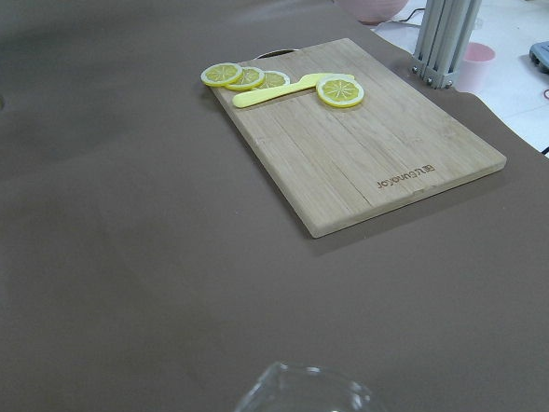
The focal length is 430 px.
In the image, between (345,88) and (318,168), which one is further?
(345,88)

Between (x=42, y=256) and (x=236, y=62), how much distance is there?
406 mm

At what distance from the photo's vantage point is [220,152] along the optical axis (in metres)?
0.508

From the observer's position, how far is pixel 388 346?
33.9cm

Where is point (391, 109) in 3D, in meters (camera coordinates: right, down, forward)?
(0.144, -0.120, 0.538)

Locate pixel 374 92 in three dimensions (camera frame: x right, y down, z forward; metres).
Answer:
(0.130, -0.148, 0.565)

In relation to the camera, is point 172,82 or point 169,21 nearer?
point 172,82

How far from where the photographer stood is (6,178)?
0.477m

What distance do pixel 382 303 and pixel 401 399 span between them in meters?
0.079

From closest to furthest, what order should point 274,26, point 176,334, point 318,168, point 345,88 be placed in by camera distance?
point 176,334 < point 318,168 < point 345,88 < point 274,26

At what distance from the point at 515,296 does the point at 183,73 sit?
514mm

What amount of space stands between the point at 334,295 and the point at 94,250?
0.227 metres

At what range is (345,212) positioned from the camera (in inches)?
16.38

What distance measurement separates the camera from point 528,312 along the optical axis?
36.0 centimetres

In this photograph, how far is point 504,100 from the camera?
77.3cm

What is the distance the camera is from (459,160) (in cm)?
46.8

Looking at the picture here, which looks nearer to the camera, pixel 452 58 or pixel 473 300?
pixel 473 300

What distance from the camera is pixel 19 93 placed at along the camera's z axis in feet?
1.972

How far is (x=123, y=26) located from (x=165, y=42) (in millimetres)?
107

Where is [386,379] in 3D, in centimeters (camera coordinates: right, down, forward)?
(8.3, 12.9, 32.1)

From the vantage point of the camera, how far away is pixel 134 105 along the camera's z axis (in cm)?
57.9

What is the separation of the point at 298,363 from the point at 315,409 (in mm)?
38

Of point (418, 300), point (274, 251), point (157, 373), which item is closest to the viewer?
point (157, 373)
